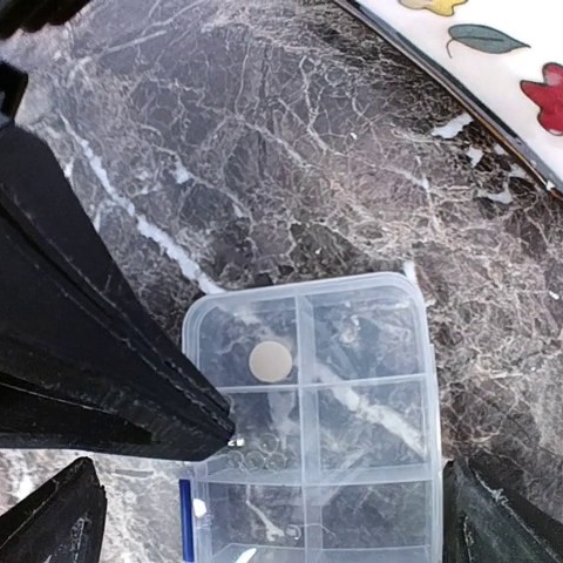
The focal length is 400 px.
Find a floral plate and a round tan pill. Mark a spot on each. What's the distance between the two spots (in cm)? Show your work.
Floral plate: at (557, 75), depth: about 10.6 cm
Round tan pill: at (271, 360), depth: about 12.0 cm
Gap in the image plane: about 14.3 cm
Depth gap = 12.0 - 10.6 = 1.4 cm
Straight-line distance = sqrt(gap in the image plane^2 + depth gap^2) = sqrt(14.3^2 + 1.4^2) = 14.4 cm
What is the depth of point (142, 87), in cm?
17.8
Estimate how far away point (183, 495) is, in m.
0.098
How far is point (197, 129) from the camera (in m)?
0.157
